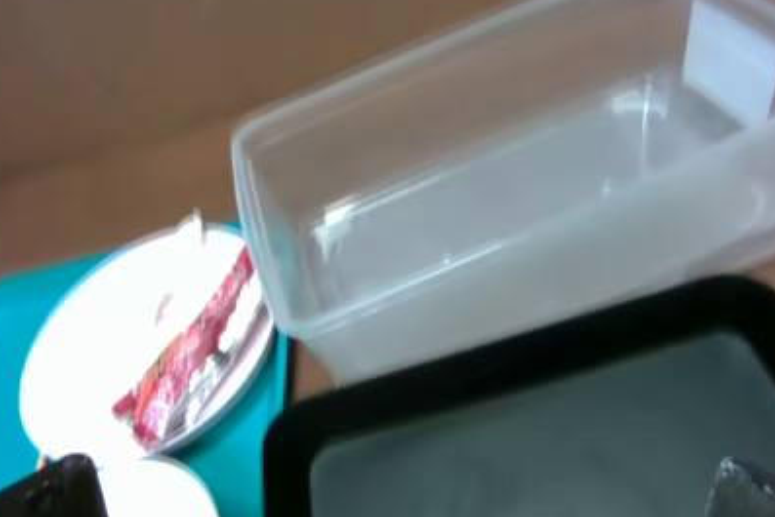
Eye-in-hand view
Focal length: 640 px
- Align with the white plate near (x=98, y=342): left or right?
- Left
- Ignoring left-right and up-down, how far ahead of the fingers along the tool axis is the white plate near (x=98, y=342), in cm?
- 31.4 cm
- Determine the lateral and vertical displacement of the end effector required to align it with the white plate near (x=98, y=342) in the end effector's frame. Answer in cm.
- 22.1 cm left; 17.2 cm down
